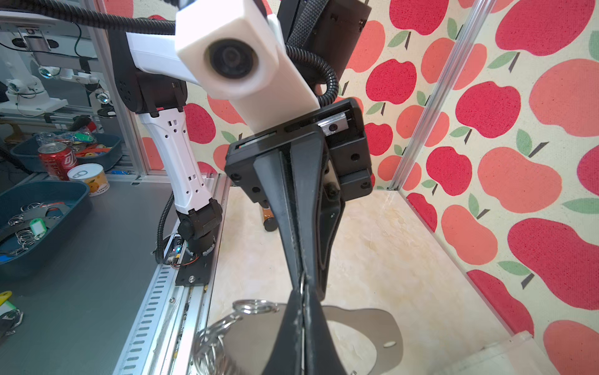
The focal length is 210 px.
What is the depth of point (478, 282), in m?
0.624
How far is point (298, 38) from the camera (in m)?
0.177
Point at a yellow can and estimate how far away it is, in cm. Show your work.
Pixel: (88, 173)
Opposite edges: (82, 164), (94, 195)
Size in the image = sqrt((94 - 82)^2 + (195 - 164)^2) = 33 px
Actual size: about 9.5 cm
Depth = focal length * actual size / size in the image = 210 * 9.5 / 33 = 60.5 cm
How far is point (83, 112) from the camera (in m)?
0.975
